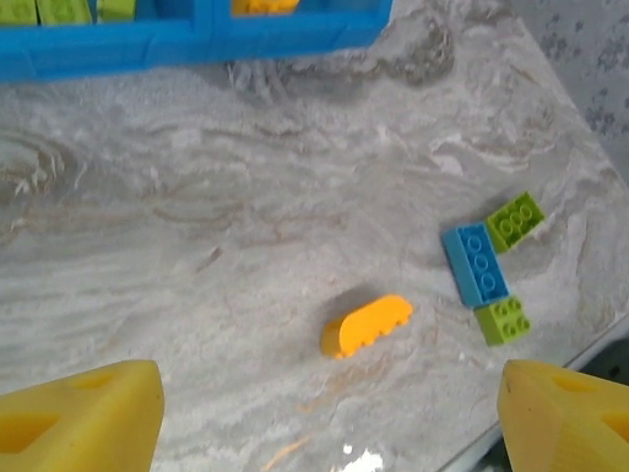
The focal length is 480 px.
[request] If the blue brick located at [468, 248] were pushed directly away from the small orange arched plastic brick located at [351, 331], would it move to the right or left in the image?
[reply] Right
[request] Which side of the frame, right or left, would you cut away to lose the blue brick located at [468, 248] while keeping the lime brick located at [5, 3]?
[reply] Right
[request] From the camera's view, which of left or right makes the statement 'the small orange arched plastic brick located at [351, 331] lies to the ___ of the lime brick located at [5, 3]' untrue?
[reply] Left
